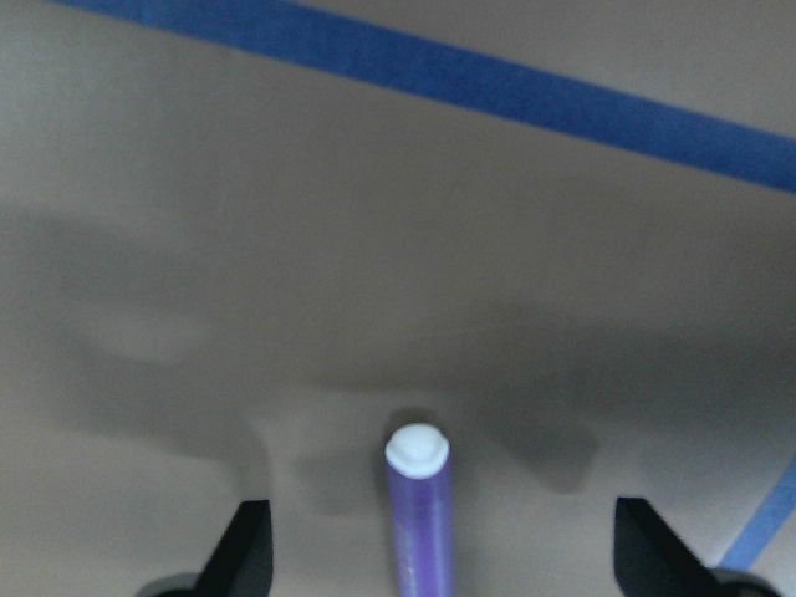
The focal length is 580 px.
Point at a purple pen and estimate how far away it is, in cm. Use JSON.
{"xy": [418, 463], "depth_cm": 13.9}
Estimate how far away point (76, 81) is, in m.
0.105
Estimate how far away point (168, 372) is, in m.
0.134
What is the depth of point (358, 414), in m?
0.141
